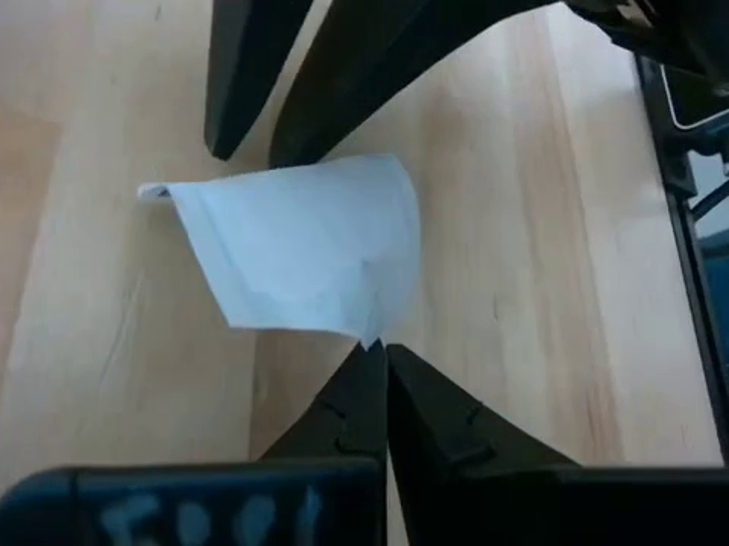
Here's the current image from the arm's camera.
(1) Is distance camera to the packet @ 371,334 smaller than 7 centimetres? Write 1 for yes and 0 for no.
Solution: 0
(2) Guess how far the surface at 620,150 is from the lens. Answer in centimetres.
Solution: 21 centimetres
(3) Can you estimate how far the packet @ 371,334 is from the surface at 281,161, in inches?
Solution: 2 inches
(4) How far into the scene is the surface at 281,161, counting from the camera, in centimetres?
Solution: 11 centimetres
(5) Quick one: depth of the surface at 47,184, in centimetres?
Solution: 9 centimetres
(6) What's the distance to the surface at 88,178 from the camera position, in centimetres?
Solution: 9 centimetres
